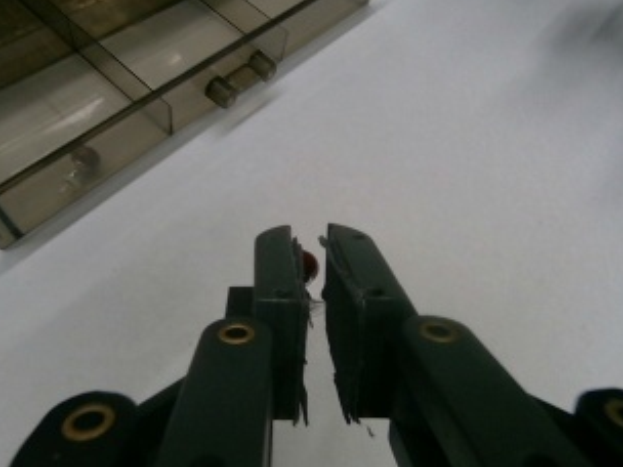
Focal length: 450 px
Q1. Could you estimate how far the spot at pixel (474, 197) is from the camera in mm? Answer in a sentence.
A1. From the lens, the spot at pixel (474, 197) is about 206 millimeters away.

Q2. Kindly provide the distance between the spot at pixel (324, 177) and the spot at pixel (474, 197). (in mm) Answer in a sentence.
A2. The straight-line distance between the spot at pixel (324, 177) and the spot at pixel (474, 197) is 68 millimeters.

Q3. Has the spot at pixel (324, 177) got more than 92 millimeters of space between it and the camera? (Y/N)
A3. Y

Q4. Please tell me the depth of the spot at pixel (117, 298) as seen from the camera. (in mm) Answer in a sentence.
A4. The estimated depth of the spot at pixel (117, 298) from the camera is 149 millimeters.

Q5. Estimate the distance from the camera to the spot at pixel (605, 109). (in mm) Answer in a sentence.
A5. From the lens, the spot at pixel (605, 109) is about 256 millimeters away.

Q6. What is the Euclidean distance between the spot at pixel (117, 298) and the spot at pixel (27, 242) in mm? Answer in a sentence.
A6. The spot at pixel (117, 298) and the spot at pixel (27, 242) are 40 millimeters apart.

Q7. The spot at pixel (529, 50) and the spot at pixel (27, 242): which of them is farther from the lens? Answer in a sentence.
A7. Of the spot at pixel (529, 50) and the spot at pixel (27, 242), the one with the larger depth is the spot at pixel (529, 50).

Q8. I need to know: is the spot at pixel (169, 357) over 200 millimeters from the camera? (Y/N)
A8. N

